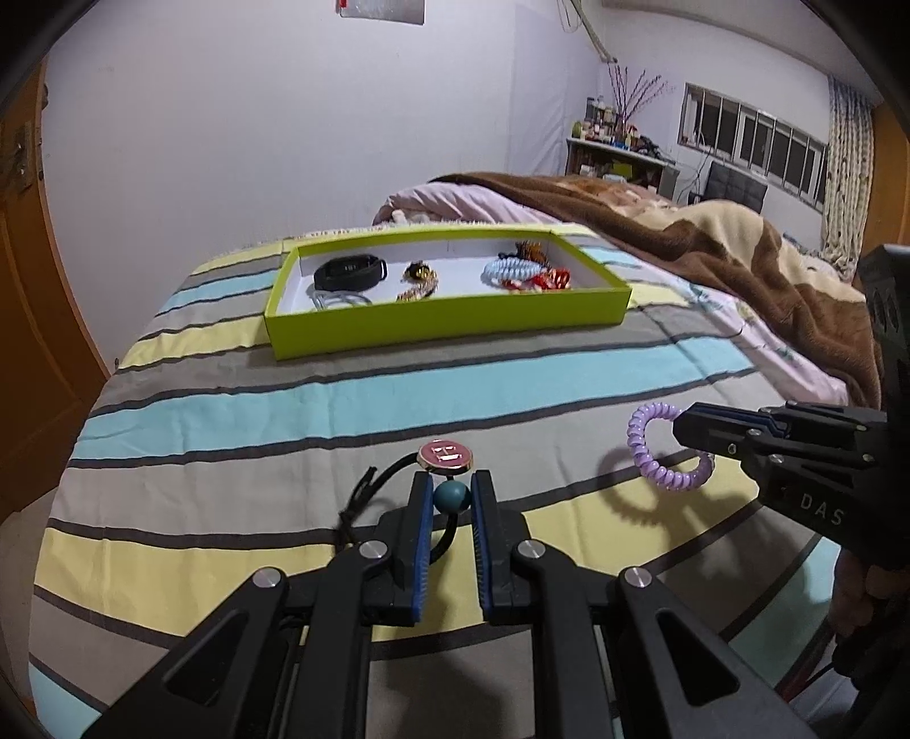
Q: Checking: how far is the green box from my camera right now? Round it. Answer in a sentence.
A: From the lens, the green box is about 35 centimeters away.
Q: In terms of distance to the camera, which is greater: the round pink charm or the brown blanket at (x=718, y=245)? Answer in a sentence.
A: Of the round pink charm and the brown blanket, the one sitting further away is the brown blanket.
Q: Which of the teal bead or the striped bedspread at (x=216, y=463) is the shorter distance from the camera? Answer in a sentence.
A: Weighing the teal bead against the striped bedspread for camera distance, the nearer is the teal bead.
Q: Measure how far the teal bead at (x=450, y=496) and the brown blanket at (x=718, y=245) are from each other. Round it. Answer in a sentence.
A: The segment joining the teal bead at (x=450, y=496) and the brown blanket at (x=718, y=245) has a length of 83 centimeters.
